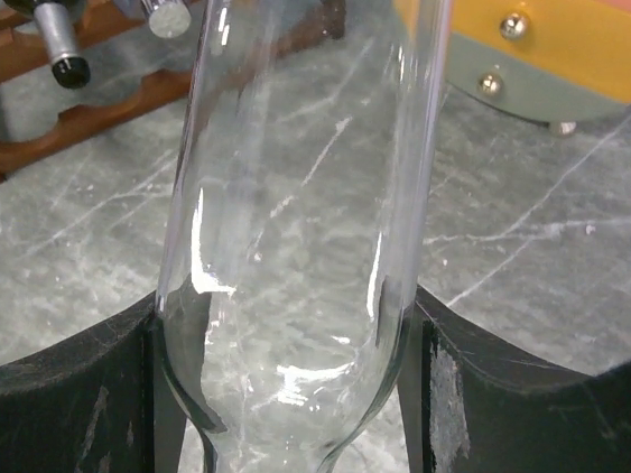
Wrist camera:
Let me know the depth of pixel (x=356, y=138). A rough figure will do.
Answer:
5 in
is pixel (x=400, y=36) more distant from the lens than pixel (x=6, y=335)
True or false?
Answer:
false
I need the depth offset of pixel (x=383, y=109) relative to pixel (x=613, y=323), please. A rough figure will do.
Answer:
-12 in
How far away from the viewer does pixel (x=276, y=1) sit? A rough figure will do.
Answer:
5 in
